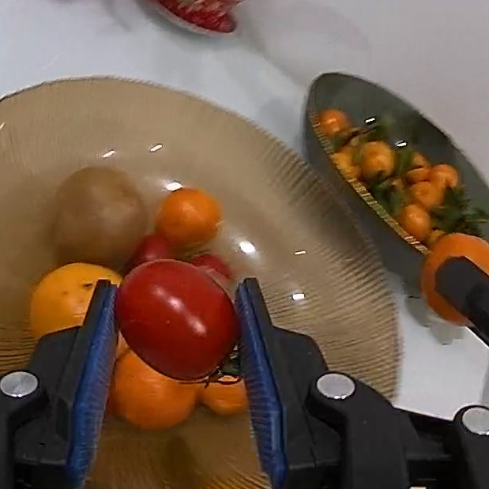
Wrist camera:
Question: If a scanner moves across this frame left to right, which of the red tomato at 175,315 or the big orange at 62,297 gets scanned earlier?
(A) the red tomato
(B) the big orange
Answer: B

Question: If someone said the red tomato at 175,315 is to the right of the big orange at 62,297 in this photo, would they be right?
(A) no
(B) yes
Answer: B

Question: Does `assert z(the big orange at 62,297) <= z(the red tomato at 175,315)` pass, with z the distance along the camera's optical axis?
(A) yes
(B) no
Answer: B

